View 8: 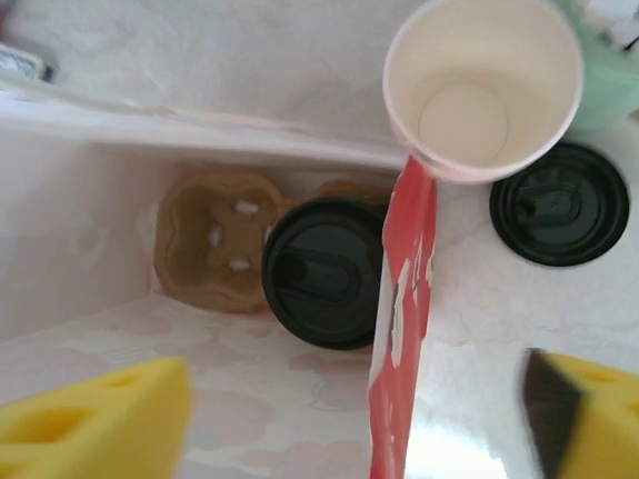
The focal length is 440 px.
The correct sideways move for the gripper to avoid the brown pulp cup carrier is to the right.
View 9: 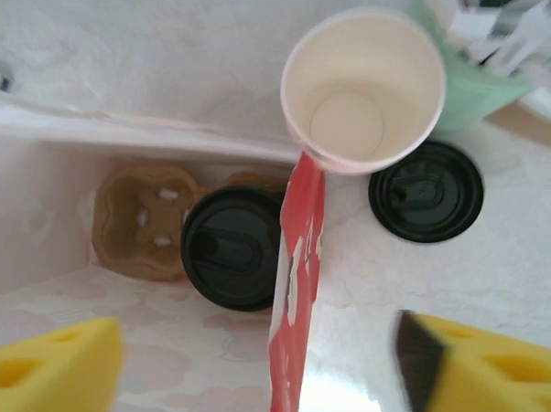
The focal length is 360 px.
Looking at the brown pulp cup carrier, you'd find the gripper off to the right in this shot.
